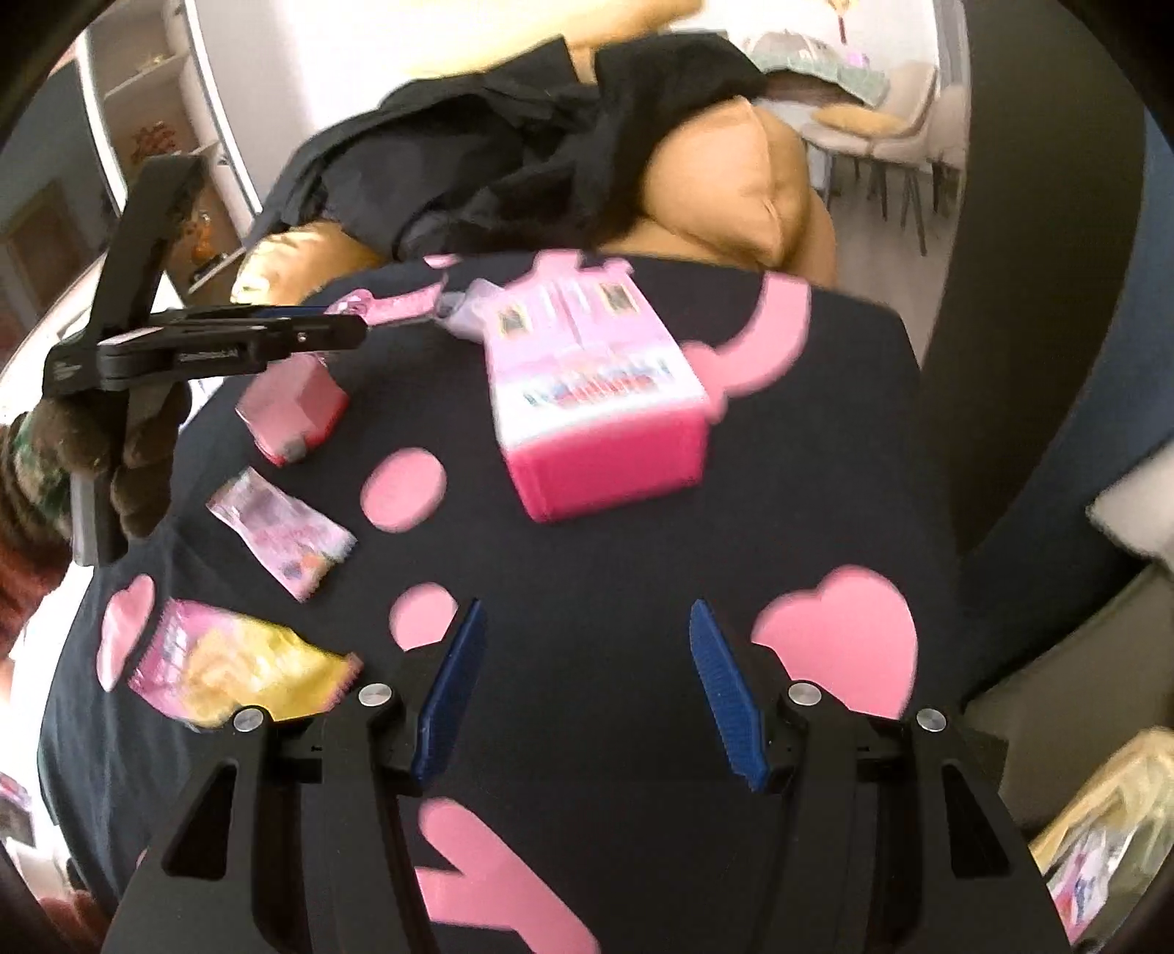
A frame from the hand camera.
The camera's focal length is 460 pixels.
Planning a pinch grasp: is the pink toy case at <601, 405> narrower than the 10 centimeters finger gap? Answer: yes
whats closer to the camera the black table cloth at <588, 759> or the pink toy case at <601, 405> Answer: Closer: the black table cloth
